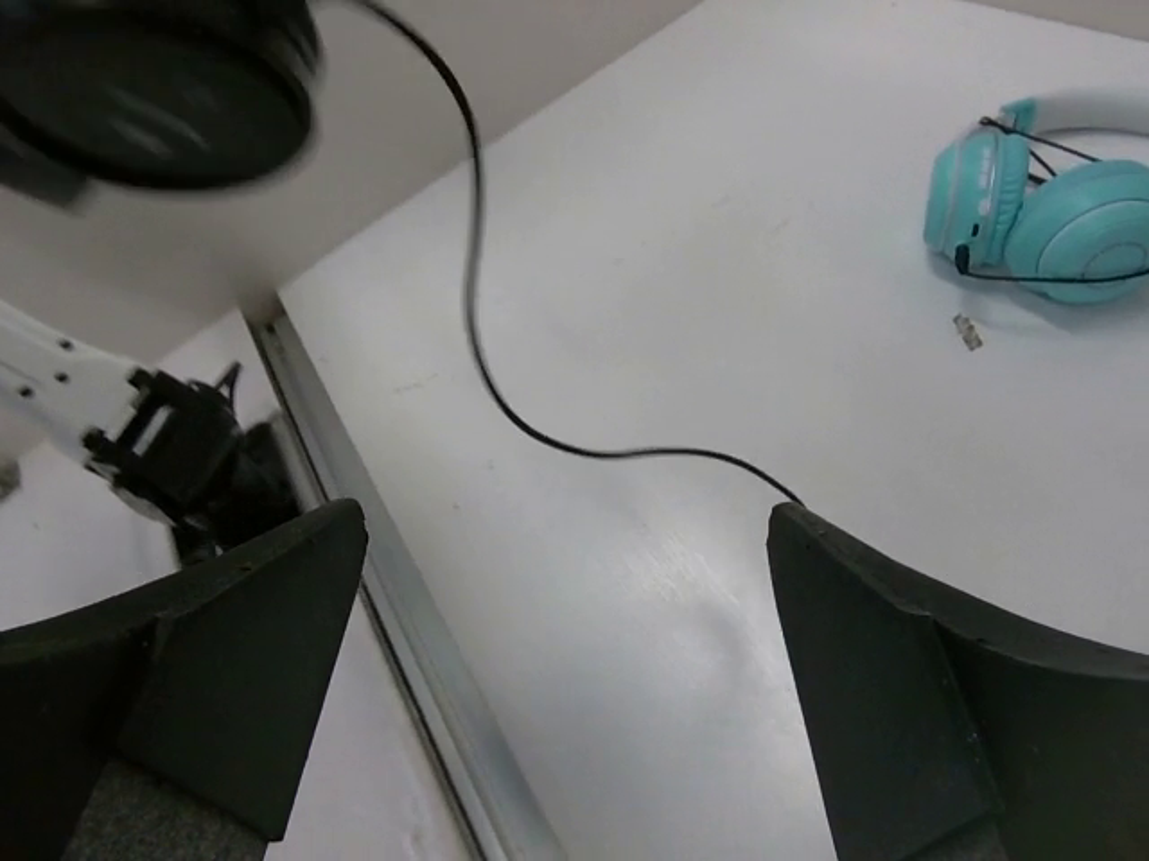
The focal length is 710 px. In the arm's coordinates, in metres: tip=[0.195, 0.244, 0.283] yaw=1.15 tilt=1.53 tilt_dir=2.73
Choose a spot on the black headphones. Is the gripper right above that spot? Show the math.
Black headphones: pixel (146, 94)
Where the gripper would land: (751, 775)
Offset right in the picture ≈ -0.066 m
Offset up in the picture ≈ 0.070 m
Picture right, in the arm's axes = (cos(yaw), sin(yaw)) = (cos(1.15), sin(1.15)) = (0.408, 0.913)
Picture up, in the arm's axes = (-sin(yaw), cos(yaw)) = (-0.913, 0.408)
Move = offset right × picture right + offset up × picture up = -0.066 × (0.408, 0.913) + 0.070 × (-0.913, 0.408) = (-0.091, -0.032) m
Goal = tip + move = (0.195, 0.244) + (-0.091, -0.032) = (0.104, 0.212) m
Distance to move = √((-0.091)² + (-0.032)²) = 0.096 m
Lined up (within 0.02 m)? 0.096 ≥ 0.02, so no
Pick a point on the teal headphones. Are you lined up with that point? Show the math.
Teal headphones: pixel (1067, 234)
Where the gripper would land: (751, 775)
Offset right in the picture ≈ 0.223 m
Offset up in the picture ≈ 0.254 m
Picture right, in the arm's axes = (cos(yaw), sin(yaw)) = (cos(1.15), sin(1.15)) = (0.408, 0.913)
Picture up, in the arm's axes = (-sin(yaw), cos(yaw)) = (-0.913, 0.408)
Move = offset right × picture right + offset up × picture up = 0.223 × (0.408, 0.913) + 0.254 × (-0.913, 0.408) = (-0.141, 0.307) m
Goal = tip + move = (0.195, 0.244) + (-0.141, 0.307) = (0.054, 0.551) m
Distance to move = √((-0.141)² + 0.307²) = 0.338 m
Lined up (within 0.02 m)? 0.338 ≥ 0.02, so no
